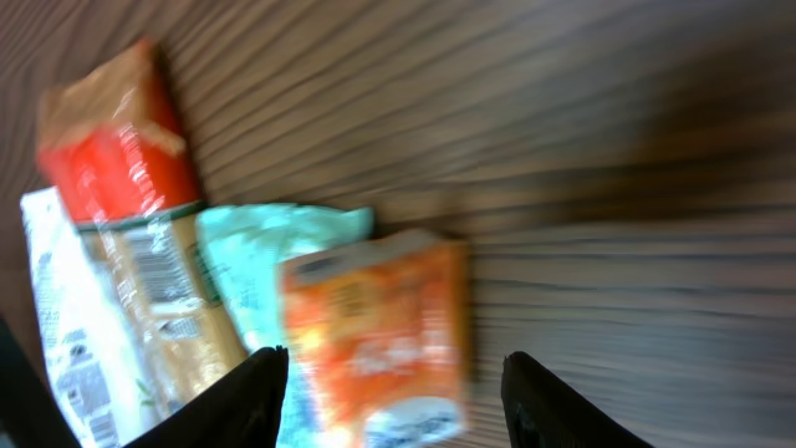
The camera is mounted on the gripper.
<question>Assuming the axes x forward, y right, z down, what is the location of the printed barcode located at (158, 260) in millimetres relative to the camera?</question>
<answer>[187, -110, 18]</answer>
